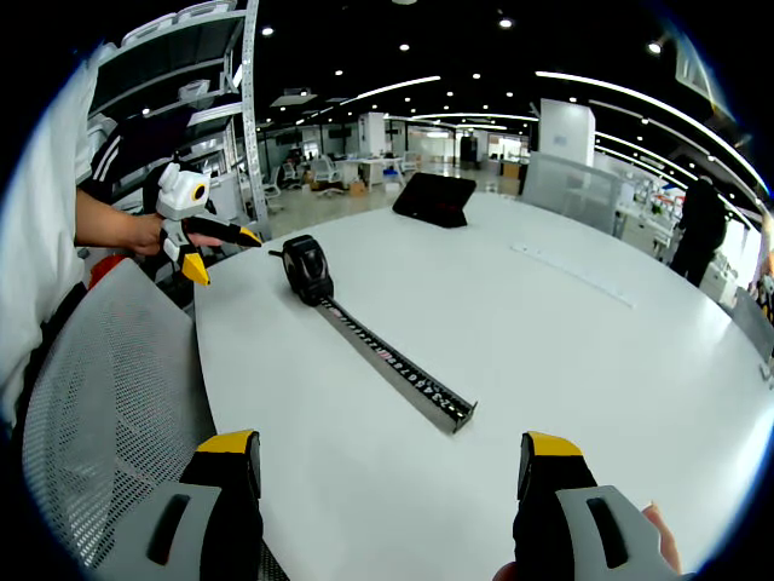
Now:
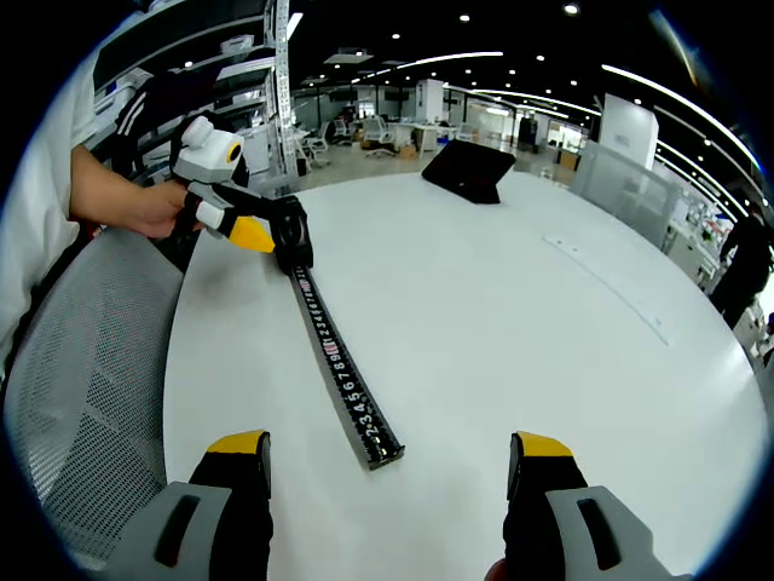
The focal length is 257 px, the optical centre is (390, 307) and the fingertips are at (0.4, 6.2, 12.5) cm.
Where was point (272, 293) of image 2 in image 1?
[303, 322]
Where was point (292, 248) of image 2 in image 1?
[315, 281]
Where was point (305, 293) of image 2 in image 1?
[340, 319]
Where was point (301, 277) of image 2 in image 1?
[329, 306]
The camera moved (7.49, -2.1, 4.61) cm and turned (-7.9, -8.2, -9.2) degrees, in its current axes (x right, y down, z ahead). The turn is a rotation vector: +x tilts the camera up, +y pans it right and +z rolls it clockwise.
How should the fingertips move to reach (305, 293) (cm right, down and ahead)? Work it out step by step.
Same point in image 1: (340, 319)
Lens distortion: small
Without the rotation = (340, 319) rotated by (7.9, 8.2, 9.2) degrees = (379, 279)
Shift in x = 379 − 305 = 74 px
Pixels from centre = 379 − 390 = -11 px
Depth = (focal length × move right − pixels from centre × move ahead) / shift = (257 × 7.49 − (-11) × 4.61) / 74 = (1924.93 − (-50.71)) / 74 = 1975.64 / 74 = 26.7 cm
Right of the camera ≈ -9.2 cm
Down from the camera ≈ -1.6 cm
From the fingertips = (right, down, depth) − fingertips = (-9.2, -1.6, 26.7) − (0.4, 6.2, 12.5) = (-9.6, -7.8, 14.2) cm
Would the fingertips close on that exact spot? no
